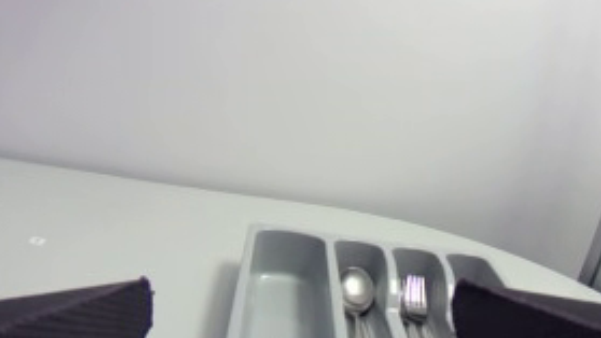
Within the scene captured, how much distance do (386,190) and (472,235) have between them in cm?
19.8

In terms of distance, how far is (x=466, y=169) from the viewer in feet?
2.728

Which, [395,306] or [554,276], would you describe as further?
[554,276]

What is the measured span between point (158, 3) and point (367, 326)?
1.854 ft

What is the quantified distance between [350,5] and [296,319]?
495 millimetres

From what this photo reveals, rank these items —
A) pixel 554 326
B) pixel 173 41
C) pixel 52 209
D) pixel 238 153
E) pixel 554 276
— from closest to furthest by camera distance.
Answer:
pixel 554 326 < pixel 52 209 < pixel 554 276 < pixel 173 41 < pixel 238 153

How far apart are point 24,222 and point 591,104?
0.959 m

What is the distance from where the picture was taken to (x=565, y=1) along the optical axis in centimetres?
75.3

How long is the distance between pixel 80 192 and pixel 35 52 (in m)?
0.263

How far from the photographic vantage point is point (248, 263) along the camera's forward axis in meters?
0.450

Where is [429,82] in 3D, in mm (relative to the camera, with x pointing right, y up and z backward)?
(213, 143, -783)

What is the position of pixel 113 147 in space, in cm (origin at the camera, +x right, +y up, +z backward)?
(-31.3, 3.6, -77.8)

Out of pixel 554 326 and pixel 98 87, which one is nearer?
pixel 554 326

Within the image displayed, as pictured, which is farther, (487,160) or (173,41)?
(487,160)

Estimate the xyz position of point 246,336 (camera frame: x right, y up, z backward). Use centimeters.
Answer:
(-4.8, -14.9, -41.5)

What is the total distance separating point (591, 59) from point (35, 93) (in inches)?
39.30

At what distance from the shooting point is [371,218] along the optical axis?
785 millimetres

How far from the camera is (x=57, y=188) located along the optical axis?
0.673 m

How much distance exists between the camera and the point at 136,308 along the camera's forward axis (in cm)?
8.9

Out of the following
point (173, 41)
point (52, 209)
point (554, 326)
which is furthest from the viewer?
point (173, 41)

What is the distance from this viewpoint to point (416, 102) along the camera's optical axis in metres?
0.791

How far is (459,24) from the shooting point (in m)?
0.757

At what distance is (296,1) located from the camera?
0.732 metres
